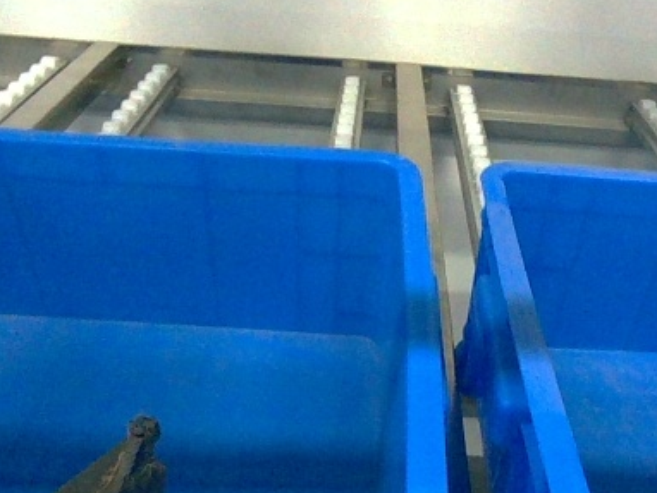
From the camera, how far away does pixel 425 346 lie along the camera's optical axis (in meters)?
0.316

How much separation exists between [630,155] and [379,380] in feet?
2.176

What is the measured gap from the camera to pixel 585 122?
40.09 inches

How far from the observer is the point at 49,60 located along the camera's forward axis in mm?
1049

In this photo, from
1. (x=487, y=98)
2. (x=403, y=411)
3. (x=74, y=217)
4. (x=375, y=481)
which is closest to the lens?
(x=403, y=411)

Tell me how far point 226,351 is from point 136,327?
0.249ft

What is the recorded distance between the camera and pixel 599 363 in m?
0.526

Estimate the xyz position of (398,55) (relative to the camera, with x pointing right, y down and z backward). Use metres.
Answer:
(0.102, -0.275, -1.031)

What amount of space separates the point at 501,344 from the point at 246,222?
0.217 m

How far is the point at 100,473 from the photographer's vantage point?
0.087 m

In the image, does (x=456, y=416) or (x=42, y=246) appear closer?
(x=456, y=416)

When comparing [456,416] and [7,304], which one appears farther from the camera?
[7,304]

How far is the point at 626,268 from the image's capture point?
1.617ft

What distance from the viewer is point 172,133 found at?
99.4 cm

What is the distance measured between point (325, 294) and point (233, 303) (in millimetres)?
72

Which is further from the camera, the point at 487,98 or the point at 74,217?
the point at 487,98

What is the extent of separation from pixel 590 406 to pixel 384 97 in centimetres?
63.0

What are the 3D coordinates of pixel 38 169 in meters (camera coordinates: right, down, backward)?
(-0.192, -0.050, -0.483)

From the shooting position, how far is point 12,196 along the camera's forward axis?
496 millimetres

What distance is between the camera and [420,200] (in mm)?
424

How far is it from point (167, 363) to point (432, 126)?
0.592 meters

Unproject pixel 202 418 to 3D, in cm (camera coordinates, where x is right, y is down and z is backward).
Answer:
(-8.7, 12.0, -48.1)

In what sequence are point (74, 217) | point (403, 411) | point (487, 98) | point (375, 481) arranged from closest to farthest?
1. point (403, 411)
2. point (375, 481)
3. point (74, 217)
4. point (487, 98)
